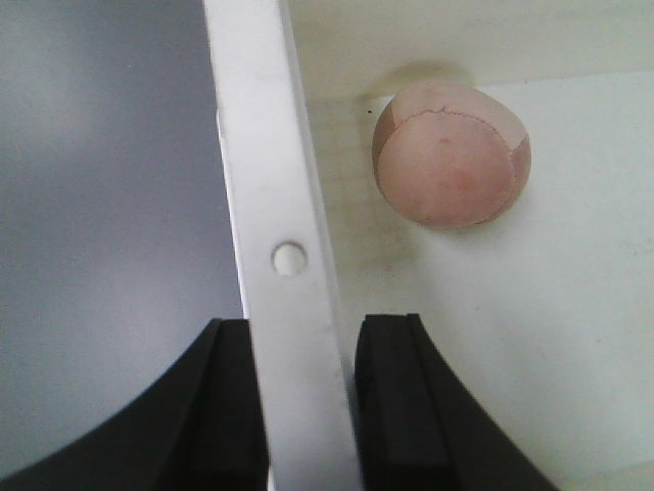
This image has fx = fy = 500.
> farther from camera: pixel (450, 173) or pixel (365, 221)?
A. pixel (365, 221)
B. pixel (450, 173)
A
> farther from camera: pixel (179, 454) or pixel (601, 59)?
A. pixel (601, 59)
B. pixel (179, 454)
A
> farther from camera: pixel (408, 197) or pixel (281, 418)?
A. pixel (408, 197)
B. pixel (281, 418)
A
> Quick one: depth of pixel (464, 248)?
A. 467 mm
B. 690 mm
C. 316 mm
C
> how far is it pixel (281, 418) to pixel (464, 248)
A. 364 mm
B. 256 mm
B
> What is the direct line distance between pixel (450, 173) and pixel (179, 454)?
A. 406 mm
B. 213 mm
B
